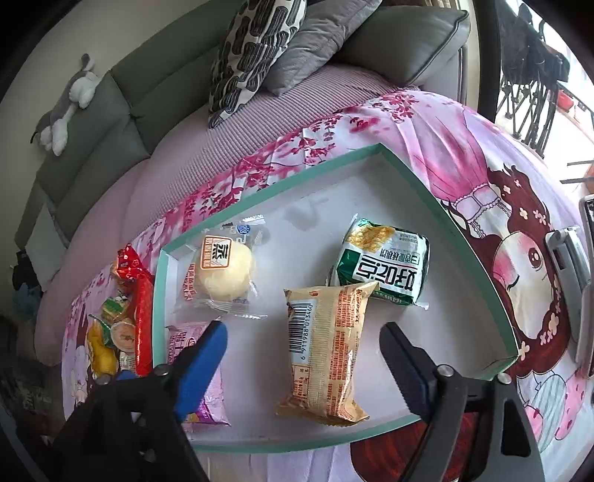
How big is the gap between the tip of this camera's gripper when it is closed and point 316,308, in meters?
0.01

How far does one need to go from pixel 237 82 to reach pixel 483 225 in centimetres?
48.8

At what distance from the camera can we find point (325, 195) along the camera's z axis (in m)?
0.23

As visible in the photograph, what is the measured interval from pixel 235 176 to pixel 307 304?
26.0cm

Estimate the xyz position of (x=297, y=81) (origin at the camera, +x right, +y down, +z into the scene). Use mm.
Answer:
(-7, -381, 374)

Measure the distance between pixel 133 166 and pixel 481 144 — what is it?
1.12m

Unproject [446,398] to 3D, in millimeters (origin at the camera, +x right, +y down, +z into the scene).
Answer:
(46, 43, 51)

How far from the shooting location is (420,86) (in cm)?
32.7

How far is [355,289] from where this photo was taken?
139 millimetres

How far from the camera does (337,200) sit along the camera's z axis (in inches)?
8.92

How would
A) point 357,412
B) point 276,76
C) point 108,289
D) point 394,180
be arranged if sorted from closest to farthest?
point 357,412 < point 394,180 < point 108,289 < point 276,76

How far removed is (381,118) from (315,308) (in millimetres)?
286

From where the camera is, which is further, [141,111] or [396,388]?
[141,111]

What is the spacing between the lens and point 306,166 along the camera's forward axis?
271mm

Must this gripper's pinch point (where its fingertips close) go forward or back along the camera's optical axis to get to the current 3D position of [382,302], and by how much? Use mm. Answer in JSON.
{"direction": "forward", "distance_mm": 36}

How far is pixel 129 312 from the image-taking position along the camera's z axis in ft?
0.78

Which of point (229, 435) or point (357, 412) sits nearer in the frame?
point (357, 412)

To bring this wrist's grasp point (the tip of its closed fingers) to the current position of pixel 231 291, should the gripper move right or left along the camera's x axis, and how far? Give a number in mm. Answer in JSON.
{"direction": "left", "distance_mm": 57}

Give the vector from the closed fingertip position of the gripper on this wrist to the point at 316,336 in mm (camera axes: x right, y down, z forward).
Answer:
(8, 8, 2)

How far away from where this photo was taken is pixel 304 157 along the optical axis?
28.0 cm

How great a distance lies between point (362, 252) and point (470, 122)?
28.4 cm

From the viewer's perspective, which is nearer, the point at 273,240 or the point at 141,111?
the point at 273,240

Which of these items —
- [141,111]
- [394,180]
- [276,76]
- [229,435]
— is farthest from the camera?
[141,111]

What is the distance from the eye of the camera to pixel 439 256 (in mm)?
162

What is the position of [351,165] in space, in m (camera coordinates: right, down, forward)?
(0.054, -0.102, 0.225)

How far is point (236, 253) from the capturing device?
0.609 feet

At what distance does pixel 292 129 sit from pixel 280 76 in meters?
0.17
